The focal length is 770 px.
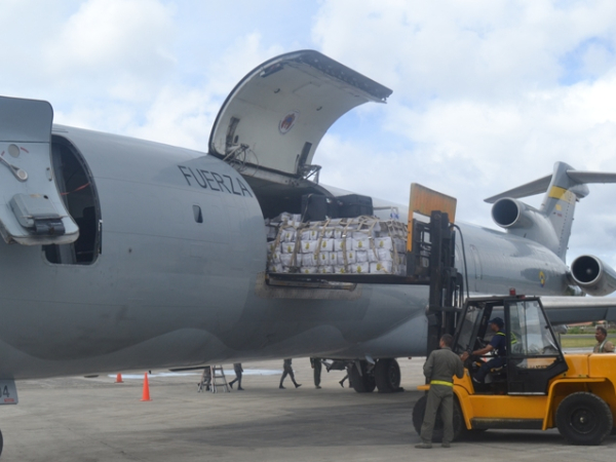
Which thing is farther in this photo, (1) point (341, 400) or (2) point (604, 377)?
(1) point (341, 400)

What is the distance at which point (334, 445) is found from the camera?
1021 cm

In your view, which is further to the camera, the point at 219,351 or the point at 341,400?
the point at 341,400

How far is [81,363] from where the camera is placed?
8851mm

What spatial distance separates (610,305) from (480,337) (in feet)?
22.9

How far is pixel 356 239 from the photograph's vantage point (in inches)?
414

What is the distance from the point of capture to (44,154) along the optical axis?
26.5ft

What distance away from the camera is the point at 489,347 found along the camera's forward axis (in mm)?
10279

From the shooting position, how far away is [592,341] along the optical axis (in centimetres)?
5683

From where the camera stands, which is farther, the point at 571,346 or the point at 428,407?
the point at 571,346

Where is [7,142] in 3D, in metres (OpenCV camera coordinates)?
(-3.08, -0.91, 7.84)

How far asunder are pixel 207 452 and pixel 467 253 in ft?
31.0

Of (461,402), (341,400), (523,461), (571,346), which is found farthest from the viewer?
(571,346)

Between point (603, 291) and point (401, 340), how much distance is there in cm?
871

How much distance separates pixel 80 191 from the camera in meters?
9.49

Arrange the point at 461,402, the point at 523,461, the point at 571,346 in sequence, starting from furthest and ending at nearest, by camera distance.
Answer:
the point at 571,346 > the point at 461,402 > the point at 523,461

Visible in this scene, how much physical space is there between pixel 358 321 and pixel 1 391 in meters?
6.80

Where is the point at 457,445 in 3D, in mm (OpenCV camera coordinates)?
(1896, 2720, 9924)

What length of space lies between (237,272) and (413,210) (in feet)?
8.25

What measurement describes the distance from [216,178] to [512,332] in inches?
177

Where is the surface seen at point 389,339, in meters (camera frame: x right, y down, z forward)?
(1.56, 2.07, 14.88)

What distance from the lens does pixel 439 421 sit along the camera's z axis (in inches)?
400

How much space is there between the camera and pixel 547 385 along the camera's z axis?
9.90m
